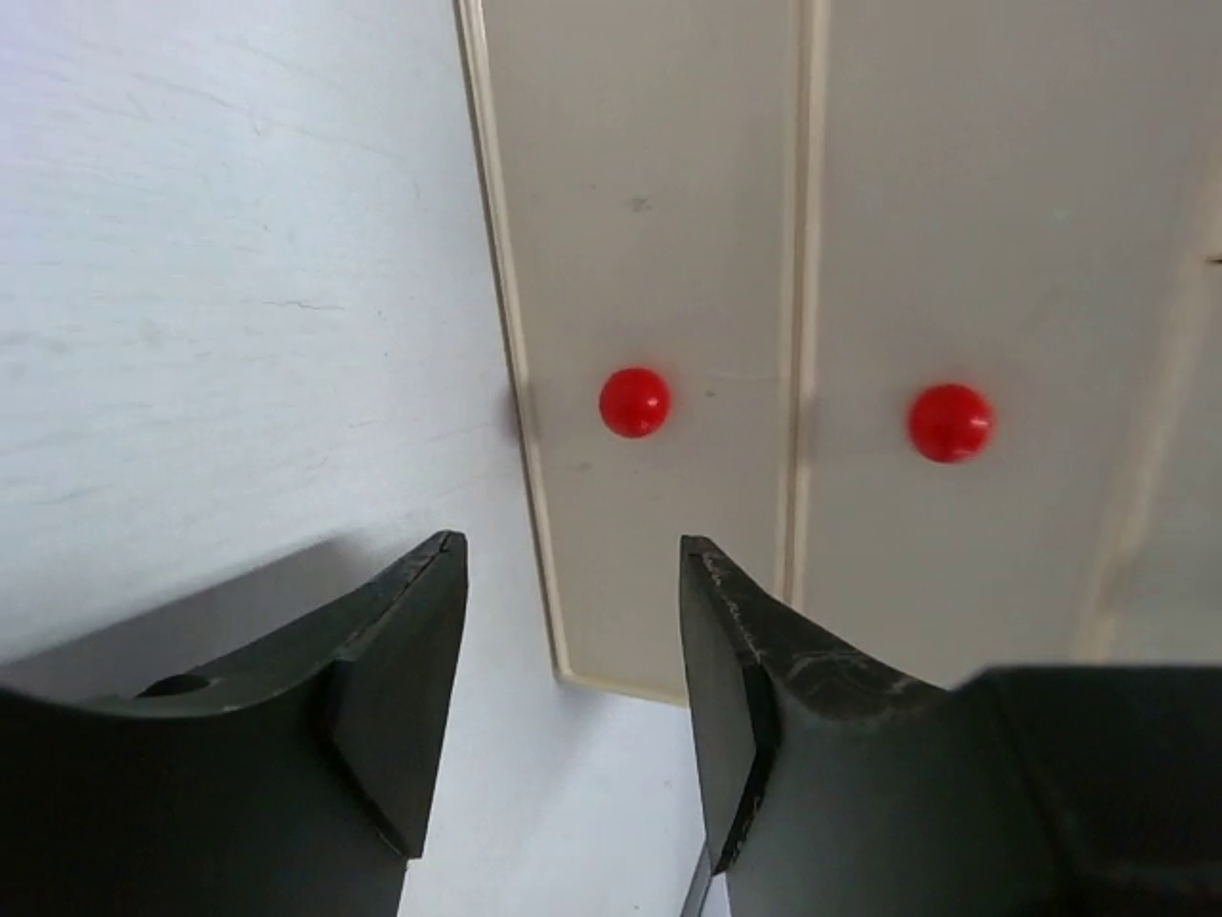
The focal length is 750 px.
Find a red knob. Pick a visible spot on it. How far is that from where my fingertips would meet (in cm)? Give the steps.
Where the fingertips would meet: at (569, 550), depth: about 14.9 cm
Red knob: at (634, 402), depth: about 20.0 cm
Ahead = object depth - fingertip depth = 20.0 - 14.9 = 5.1 cm
Right of the fingertips: about 1.6 cm
Down from the fingertips: about -3.4 cm
Distance = sqrt(ahead^2 + right^2 + down^2) = sqrt(5.1^2 + 1.6^2 + (-3.4)^2) = 6.3 cm
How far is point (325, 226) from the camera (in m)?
0.138
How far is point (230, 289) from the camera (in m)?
0.118
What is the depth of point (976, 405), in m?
0.178
